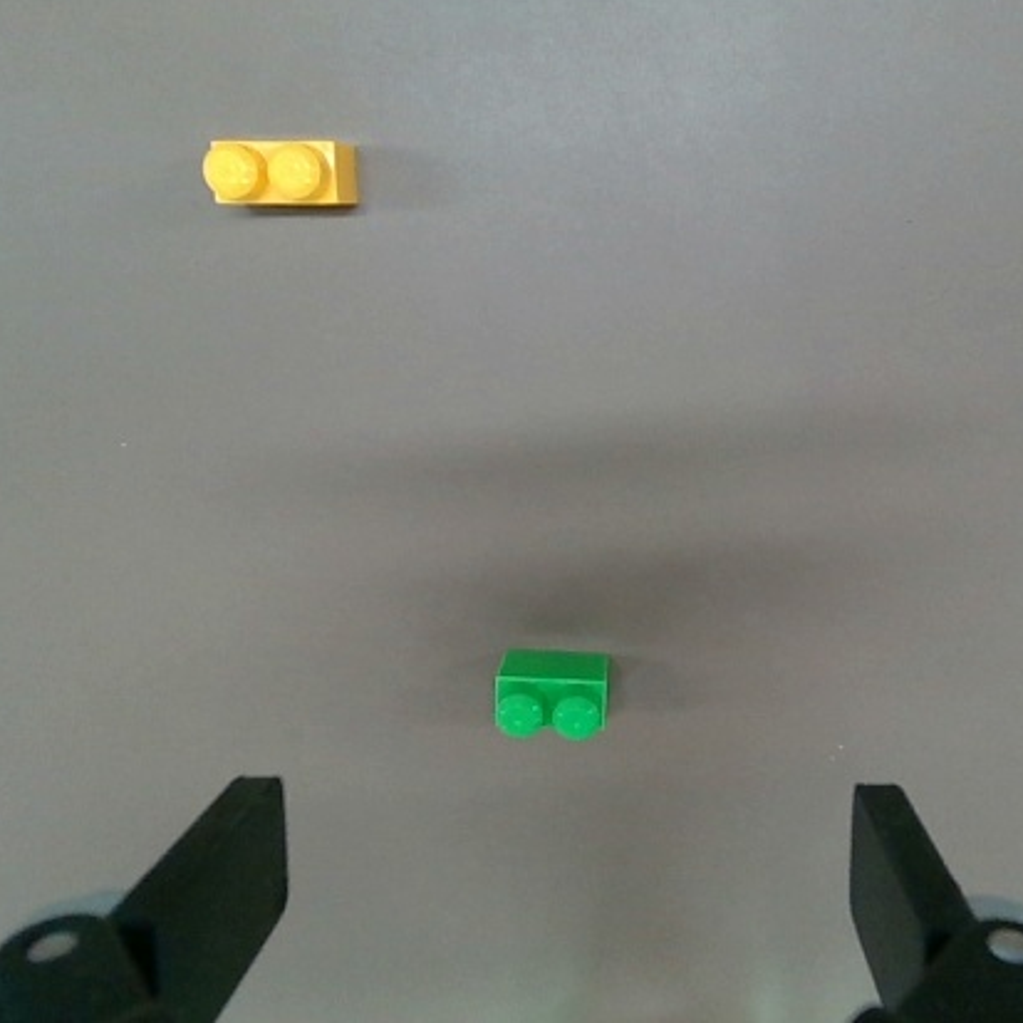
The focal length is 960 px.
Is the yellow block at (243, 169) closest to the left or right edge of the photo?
left
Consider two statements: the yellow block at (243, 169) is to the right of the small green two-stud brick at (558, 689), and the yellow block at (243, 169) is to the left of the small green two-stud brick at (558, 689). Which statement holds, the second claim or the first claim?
the second claim
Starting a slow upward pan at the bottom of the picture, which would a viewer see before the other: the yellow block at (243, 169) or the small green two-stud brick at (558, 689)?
the small green two-stud brick
